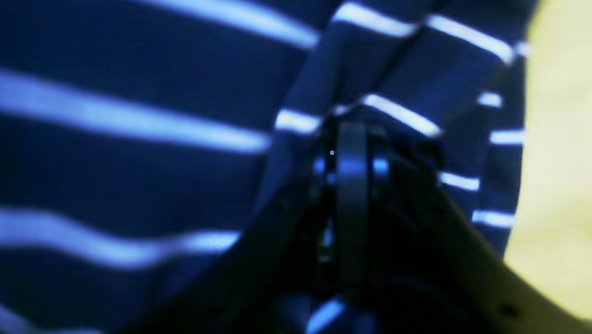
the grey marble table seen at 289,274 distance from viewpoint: not found
the T-shirt seen at 114,51 depth value: 5.7 in
camera range to the surface at 556,21: 4.5 in
